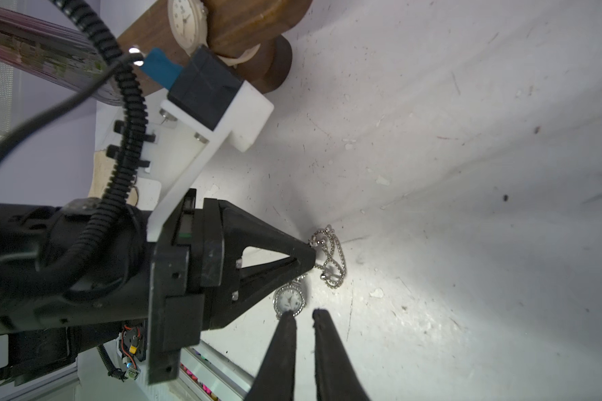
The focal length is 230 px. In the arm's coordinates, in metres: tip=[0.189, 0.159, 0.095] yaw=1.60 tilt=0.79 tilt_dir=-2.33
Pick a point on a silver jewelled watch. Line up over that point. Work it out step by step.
Silver jewelled watch: at (289, 300)
Spot straight below the gripper: (372, 276)
Error right in the picture ≈ -0.075 m
Error up in the picture ≈ -0.031 m
Picture right, in the arm's axes = (cos(yaw), sin(yaw)) = (cos(1.60), sin(1.60)) = (-0.029, 1.000)
Picture up, in the arm's axes = (-sin(yaw), cos(yaw)) = (-1.000, -0.029)
Move = error right × picture right + error up × picture up = -0.075 × (-0.029, 1.000) + (-0.031) × (-1.000, -0.029) = (0.033, -0.074) m
Target = tip + move = (0.189, 0.159) + (0.033, -0.074) = (0.222, 0.085) m
Length of the move = √(0.033² + (-0.074)²) = 0.081 m
Lined up to begin with (within 0.02 m)? 0.081 ≥ 0.02, so no
